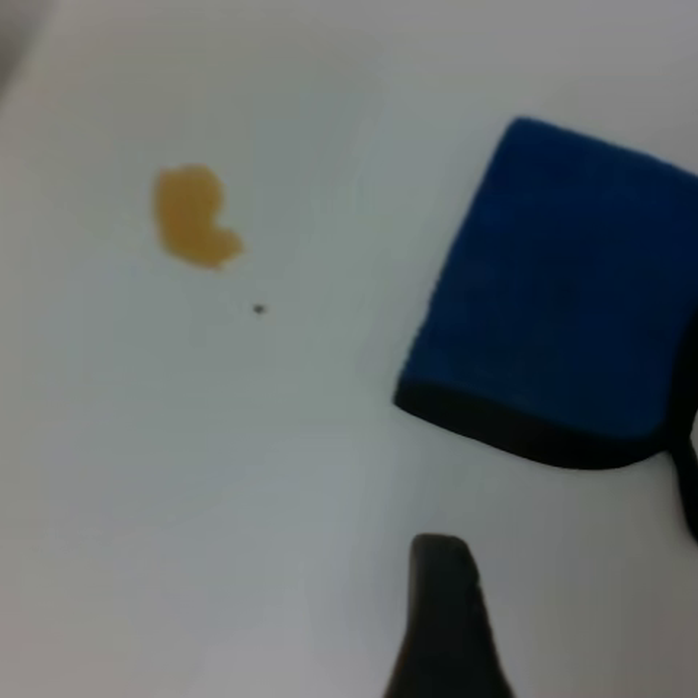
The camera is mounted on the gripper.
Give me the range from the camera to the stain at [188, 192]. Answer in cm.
38.7 centimetres
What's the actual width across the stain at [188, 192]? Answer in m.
0.028 metres
